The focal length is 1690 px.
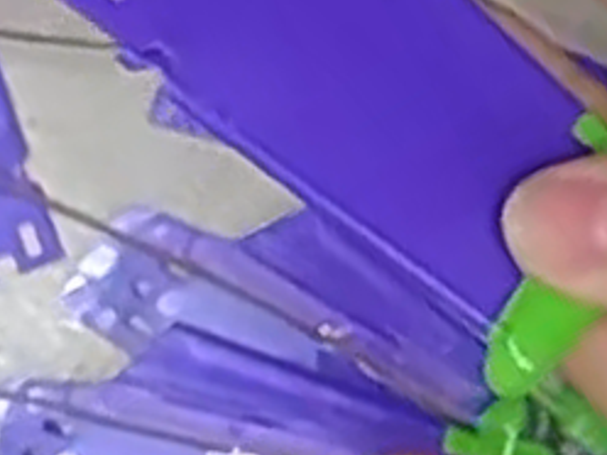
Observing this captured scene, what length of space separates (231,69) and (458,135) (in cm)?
3.2

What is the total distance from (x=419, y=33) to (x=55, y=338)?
0.307ft

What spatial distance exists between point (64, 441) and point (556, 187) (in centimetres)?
10.1

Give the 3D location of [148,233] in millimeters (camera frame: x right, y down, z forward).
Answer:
(-26, 1, 284)

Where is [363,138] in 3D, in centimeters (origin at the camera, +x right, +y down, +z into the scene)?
(0.8, -1.2, 22.5)

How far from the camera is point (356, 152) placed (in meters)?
0.224

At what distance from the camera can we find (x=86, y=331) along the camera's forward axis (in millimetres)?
286

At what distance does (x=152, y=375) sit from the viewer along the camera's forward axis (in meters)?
0.276

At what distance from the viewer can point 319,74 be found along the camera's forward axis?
22.5 cm

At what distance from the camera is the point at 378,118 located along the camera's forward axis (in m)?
0.226

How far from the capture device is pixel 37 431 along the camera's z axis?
0.275 meters

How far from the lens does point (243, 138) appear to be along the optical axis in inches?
8.72

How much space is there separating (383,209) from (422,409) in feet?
0.201

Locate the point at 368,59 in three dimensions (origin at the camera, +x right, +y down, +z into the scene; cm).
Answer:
(0.9, -2.3, 22.7)

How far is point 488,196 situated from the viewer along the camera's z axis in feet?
0.737

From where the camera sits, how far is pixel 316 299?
0.283m
